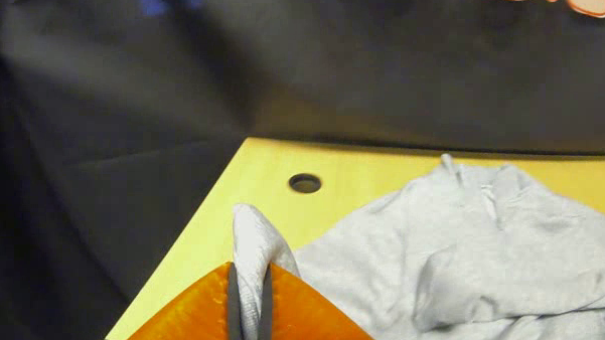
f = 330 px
**Question:** depth from camera for the table at [336, 163]
**Answer:** 53.4 cm

**Question:** So how far away from us is pixel [99, 69] in this picture?
**Answer:** 40.9 cm

**Question:** Report the depth value at pixel [190, 231].
**Answer:** 39.1 cm

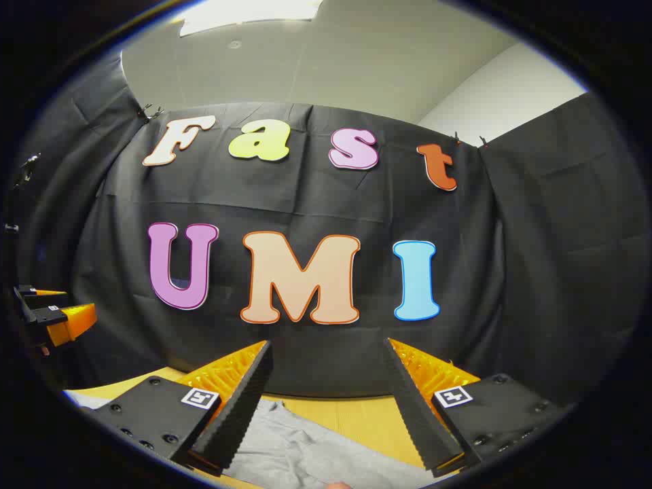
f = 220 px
**Question:** depth from camera for pixel [356, 257]
**Answer:** 70.6 cm

**Question:** So how far away from us is pixel [428, 104] in this picture?
**Answer:** 206.2 cm

**Question:** Report the depth value at pixel [282, 94].
**Answer:** 197.0 cm

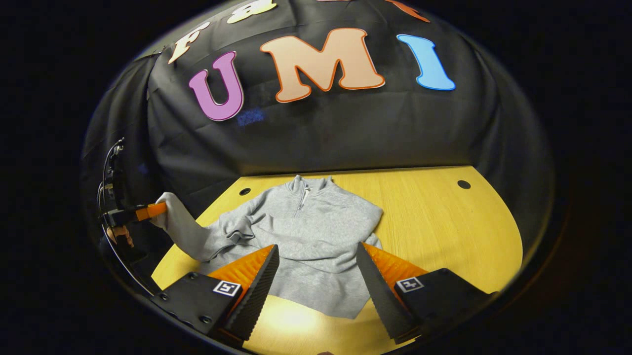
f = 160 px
**Question:** depth from camera for the grey zip-neck sweatshirt at [311, 232]
**Answer:** 37.5 cm

**Question:** So how far away from us is the yellow wooden table at [445, 222] in this picture?
**Answer:** 28.9 cm

**Question:** Report the depth value at pixel [193, 203].
**Answer:** 69.6 cm

